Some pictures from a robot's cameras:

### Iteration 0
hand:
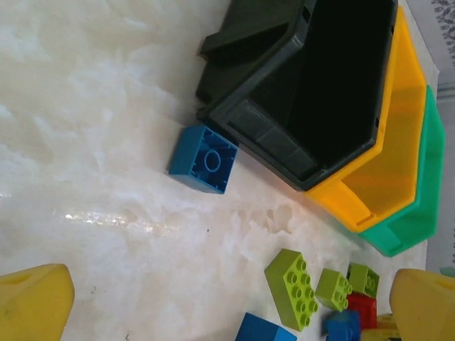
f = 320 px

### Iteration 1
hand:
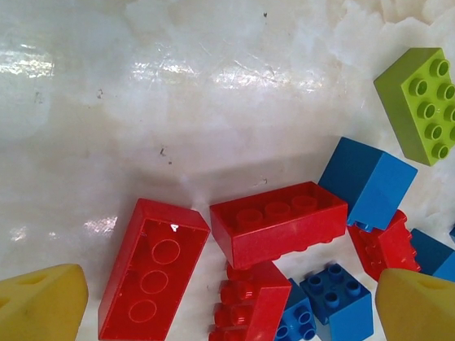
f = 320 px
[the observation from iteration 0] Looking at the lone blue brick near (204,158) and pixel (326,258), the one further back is pixel (326,258).
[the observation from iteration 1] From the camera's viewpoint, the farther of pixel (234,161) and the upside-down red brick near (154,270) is pixel (234,161).
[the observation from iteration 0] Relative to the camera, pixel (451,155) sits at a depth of seventy-eight centimetres.
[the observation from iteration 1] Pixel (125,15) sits thirteen centimetres from the camera.
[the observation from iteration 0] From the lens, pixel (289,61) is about twenty-eight centimetres away.
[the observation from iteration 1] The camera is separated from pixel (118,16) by thirteen centimetres.
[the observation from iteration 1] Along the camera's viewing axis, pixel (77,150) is fourteen centimetres out.
